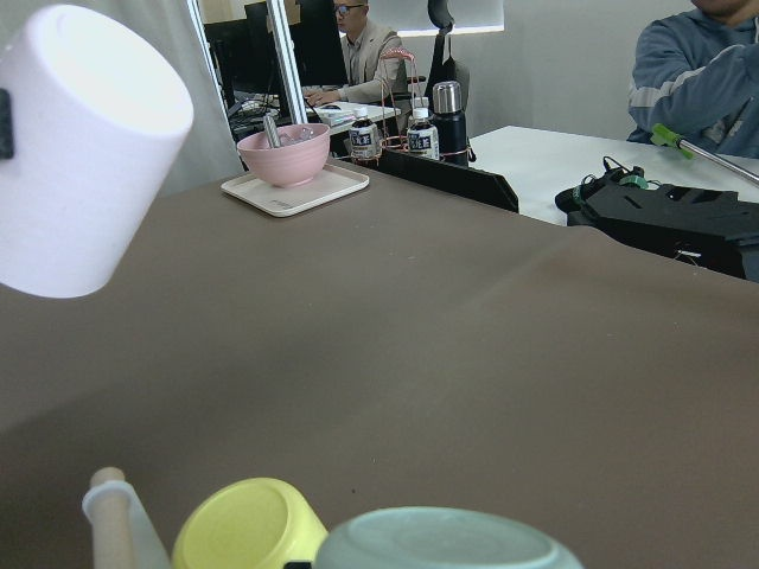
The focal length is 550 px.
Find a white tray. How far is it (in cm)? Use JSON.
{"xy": [333, 183], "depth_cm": 114.1}
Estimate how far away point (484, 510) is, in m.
0.40
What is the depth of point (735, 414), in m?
0.44
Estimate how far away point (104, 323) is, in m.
0.74
